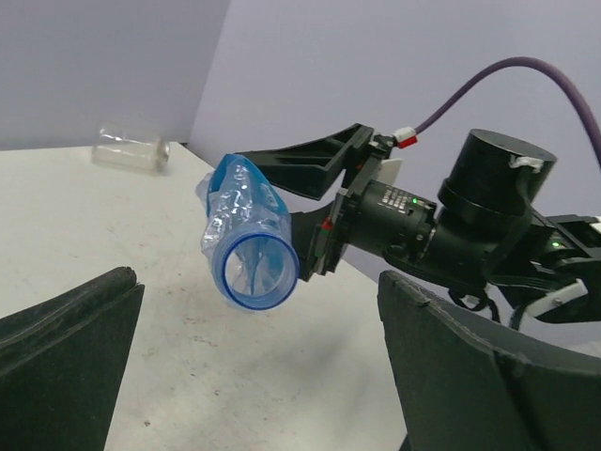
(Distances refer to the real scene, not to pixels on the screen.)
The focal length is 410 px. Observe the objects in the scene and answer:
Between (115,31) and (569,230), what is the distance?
2.317 feet

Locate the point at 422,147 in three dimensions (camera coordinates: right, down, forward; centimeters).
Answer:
(20.8, -13.3, 71.9)

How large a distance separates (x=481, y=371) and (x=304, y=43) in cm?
79.7

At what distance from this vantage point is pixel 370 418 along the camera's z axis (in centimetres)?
47.0

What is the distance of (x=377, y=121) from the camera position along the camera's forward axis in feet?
2.442

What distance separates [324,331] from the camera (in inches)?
22.36

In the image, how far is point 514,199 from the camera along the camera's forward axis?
27.9 centimetres

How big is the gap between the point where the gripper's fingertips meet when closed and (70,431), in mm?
74

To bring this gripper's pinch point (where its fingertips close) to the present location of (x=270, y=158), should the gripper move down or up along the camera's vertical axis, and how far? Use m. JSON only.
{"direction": "up", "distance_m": 0.069}

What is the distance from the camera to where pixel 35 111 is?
0.628 metres

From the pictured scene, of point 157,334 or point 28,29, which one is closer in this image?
point 157,334

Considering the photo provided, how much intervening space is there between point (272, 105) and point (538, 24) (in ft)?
1.522

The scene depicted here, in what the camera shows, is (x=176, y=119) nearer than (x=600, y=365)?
No

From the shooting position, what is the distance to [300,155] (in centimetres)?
32.0

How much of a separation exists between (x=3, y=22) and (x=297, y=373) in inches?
24.07

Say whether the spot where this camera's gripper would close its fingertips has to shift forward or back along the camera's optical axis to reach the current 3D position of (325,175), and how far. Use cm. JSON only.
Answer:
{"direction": "forward", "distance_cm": 13.6}

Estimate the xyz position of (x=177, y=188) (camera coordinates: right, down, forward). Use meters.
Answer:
(-0.228, -0.069, 0.740)

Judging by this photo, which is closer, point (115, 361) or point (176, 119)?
point (115, 361)

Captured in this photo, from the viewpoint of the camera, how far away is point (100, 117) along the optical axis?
0.733 metres

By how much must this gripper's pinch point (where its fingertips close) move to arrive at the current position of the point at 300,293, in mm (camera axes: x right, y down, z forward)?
(14, 85, 471)

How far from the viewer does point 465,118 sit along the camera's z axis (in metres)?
0.678

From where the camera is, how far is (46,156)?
25.34 inches

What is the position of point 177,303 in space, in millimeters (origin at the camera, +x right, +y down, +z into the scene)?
(-152, 97, 492)

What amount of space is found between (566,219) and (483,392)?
0.314m

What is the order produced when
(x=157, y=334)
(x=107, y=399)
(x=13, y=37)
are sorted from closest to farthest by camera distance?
(x=107, y=399)
(x=157, y=334)
(x=13, y=37)

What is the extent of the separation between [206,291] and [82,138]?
0.424m

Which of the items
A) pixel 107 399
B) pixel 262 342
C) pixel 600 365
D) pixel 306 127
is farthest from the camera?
pixel 306 127
